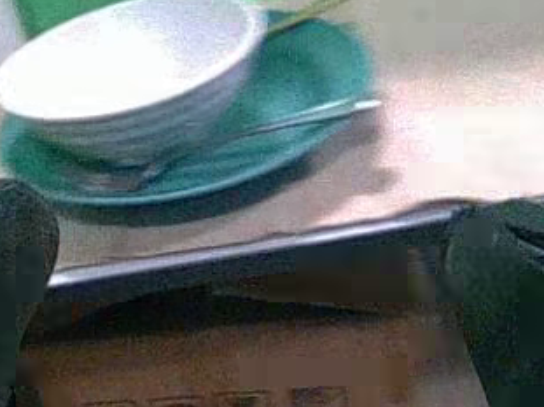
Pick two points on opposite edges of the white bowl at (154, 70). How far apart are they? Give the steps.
True size ≈ 14.1 cm
Endpoints: (28, 125), (265, 22)
Size in the image = √((265 - 28)² + (125 - 22)²) = 258 px
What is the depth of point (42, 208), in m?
0.099
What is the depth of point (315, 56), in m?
0.449
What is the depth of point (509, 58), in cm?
44.0
